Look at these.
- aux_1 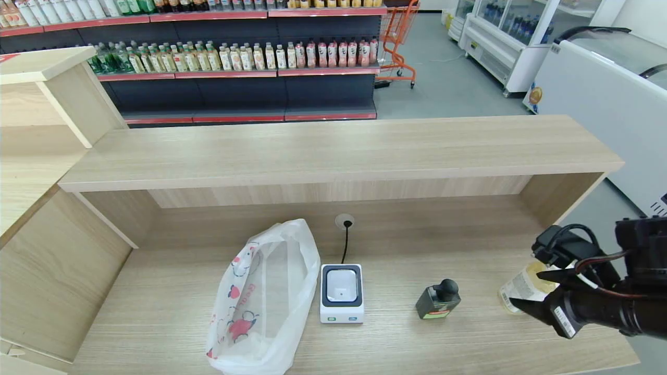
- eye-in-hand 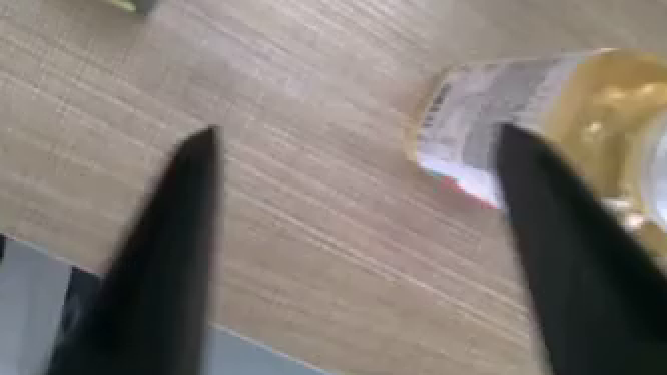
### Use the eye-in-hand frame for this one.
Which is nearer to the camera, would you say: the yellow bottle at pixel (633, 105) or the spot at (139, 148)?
yellow bottle at pixel (633, 105)

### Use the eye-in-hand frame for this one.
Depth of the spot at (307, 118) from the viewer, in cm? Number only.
32.7

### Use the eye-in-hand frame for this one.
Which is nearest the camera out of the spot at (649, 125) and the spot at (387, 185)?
spot at (649, 125)

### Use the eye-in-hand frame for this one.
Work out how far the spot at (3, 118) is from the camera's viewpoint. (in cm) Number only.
29.6

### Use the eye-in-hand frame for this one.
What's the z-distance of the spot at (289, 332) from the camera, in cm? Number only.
34.0

